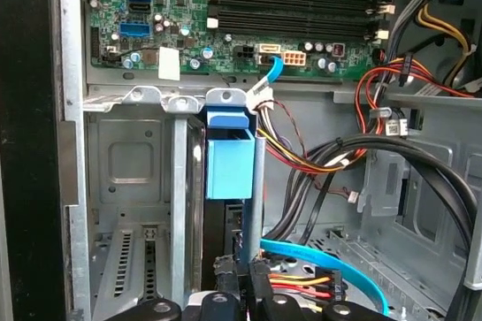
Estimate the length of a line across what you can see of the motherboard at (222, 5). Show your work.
Real size ≈ 24.1 cm
Edge pixels: (88, 5), (389, 5)
Size in the image = 389 − 88 = 301 px
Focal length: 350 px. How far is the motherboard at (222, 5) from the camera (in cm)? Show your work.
Distance = focal length × real size / size in the image = 350 × 24.1 / 301 = 28.0 cm
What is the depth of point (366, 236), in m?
0.337
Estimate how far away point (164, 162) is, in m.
0.311
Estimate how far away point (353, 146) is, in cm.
27.1
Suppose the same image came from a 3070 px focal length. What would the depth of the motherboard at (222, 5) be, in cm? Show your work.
Distance = focal length × real size / size in the image = 3070 × 24.1 / 301 = 245.8 cm
